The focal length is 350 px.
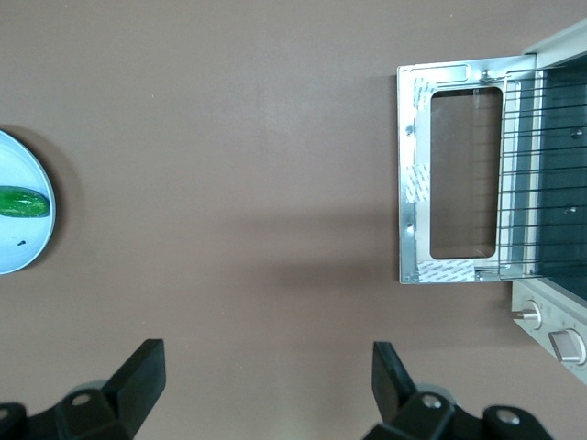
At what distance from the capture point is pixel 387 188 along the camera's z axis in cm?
50.8

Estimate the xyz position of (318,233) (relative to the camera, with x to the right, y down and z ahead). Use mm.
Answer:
(31, 19, 525)

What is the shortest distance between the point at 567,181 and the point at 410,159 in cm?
20.4

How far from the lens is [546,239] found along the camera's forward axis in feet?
1.54

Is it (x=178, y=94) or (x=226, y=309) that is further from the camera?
(x=226, y=309)

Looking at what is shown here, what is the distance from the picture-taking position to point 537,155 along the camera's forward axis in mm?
448

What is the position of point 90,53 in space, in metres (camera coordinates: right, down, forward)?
(-0.291, -0.235, 0.491)

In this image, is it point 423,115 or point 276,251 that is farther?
point 276,251

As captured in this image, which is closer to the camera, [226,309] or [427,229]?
[427,229]

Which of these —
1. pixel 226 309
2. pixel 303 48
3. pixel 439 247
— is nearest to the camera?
pixel 303 48

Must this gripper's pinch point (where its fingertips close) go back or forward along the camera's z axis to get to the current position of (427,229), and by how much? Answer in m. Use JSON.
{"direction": "forward", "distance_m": 0.328}

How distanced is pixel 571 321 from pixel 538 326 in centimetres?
6.4

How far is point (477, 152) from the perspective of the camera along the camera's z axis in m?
0.49

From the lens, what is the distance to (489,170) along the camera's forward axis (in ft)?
1.62

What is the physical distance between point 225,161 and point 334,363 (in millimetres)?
358

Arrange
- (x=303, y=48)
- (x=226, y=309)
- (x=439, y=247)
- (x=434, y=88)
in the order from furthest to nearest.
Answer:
(x=226, y=309) > (x=439, y=247) > (x=303, y=48) > (x=434, y=88)

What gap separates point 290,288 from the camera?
0.54 m

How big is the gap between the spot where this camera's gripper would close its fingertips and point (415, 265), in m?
0.38

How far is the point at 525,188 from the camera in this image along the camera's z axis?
0.46 metres

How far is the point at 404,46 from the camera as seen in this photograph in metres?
0.47

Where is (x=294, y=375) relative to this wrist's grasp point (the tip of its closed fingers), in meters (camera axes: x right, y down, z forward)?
(0.005, 0.198, 0.417)

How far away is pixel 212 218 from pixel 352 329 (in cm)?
27.6

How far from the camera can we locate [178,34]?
1.577ft

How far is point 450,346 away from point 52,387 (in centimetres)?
66.7

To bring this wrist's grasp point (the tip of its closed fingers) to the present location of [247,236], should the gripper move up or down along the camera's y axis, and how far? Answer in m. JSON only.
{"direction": "up", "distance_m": 0.029}

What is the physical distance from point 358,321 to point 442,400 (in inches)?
18.51

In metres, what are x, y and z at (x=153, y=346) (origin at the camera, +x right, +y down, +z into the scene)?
(-0.052, 0.046, 0.128)
